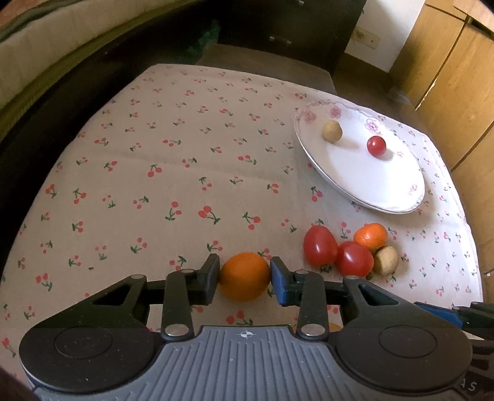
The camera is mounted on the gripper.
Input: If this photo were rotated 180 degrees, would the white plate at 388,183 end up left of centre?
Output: yes
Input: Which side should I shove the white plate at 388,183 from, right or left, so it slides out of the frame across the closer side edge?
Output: left
